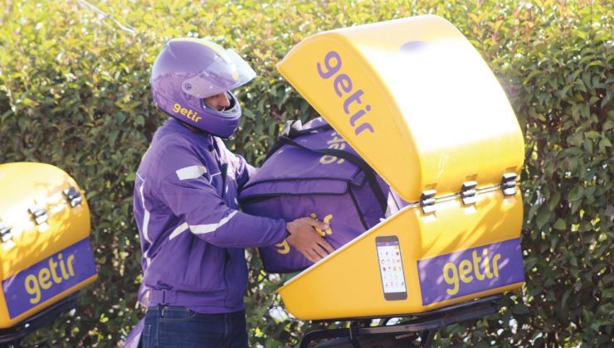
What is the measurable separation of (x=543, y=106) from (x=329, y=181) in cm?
205

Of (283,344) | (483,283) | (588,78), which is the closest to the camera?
(483,283)

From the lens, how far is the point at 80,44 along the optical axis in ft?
36.3

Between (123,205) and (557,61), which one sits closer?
(557,61)

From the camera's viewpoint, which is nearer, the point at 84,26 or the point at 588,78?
the point at 588,78

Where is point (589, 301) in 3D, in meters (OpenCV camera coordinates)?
(1.29, 0.58, 9.27)

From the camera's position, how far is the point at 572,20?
912cm

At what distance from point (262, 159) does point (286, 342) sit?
98 centimetres

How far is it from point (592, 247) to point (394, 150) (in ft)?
9.17

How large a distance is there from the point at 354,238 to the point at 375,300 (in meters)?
0.43

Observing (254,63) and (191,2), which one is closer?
(254,63)

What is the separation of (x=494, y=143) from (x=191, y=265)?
139cm

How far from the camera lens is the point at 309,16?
10.4 m

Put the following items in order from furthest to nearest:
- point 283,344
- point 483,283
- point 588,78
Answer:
point 283,344 → point 588,78 → point 483,283

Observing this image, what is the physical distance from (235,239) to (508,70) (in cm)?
218

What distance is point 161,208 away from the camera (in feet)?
25.5

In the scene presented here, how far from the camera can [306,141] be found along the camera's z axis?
778cm

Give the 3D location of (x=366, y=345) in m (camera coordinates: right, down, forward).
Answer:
(0.22, 0.64, 7.51)

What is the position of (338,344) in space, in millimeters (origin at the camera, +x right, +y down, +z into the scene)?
(119, 634, 7562)

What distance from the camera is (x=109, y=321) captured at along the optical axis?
11187 millimetres

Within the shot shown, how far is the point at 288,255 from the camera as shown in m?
7.73

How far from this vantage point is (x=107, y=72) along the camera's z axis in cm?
1060

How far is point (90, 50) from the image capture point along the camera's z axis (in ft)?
35.7
